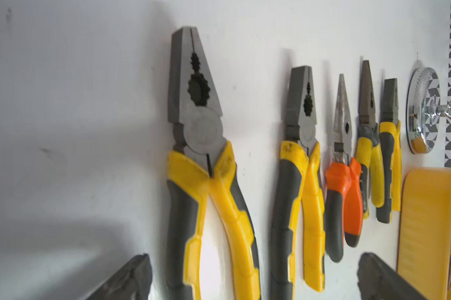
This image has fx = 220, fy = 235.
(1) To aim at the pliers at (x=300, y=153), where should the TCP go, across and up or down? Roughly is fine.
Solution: Right: 4 centimetres; up: 1 centimetre.
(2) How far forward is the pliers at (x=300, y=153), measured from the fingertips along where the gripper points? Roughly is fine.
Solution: About 7 centimetres.
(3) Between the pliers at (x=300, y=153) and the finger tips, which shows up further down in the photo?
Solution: The finger tips are further down in the photo.
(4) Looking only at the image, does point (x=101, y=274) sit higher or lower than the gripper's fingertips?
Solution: In the image, point (x=101, y=274) appears lower than the gripper's fingertips.
